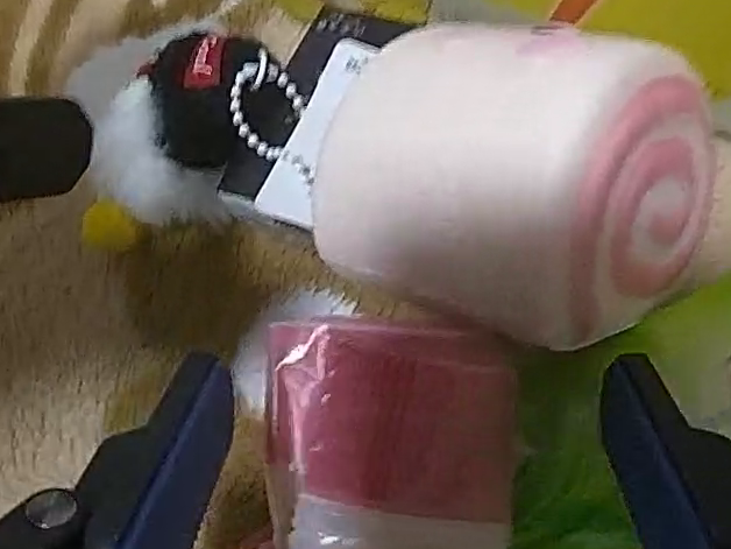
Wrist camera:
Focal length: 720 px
If this photo were rotated 180 degrees, which would then sit nearer the top edge, the green tissue pack or the pink swirl-roll plush?
A: the green tissue pack
B: the pink swirl-roll plush
=> A
From the camera's view, does putting your hand on the left side of the green tissue pack and pushing move the green tissue pack toward the pink swirl-roll plush?
A: no
B: yes
=> A
If the green tissue pack and the pink swirl-roll plush were swept leftward together in the camera's view, which of the green tissue pack or the pink swirl-roll plush would be at the back, liable to be bumped from behind?
A: the green tissue pack
B: the pink swirl-roll plush
=> A
